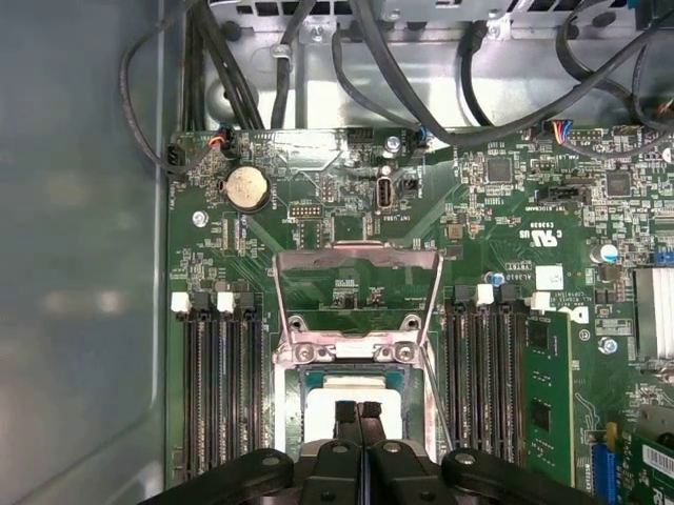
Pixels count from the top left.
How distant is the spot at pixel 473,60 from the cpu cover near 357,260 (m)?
0.124 metres
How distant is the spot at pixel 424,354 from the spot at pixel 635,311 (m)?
0.104 metres
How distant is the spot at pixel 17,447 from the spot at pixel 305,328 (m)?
0.114 metres
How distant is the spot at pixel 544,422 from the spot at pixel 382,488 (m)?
0.110 metres
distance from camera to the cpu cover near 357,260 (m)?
0.200 metres
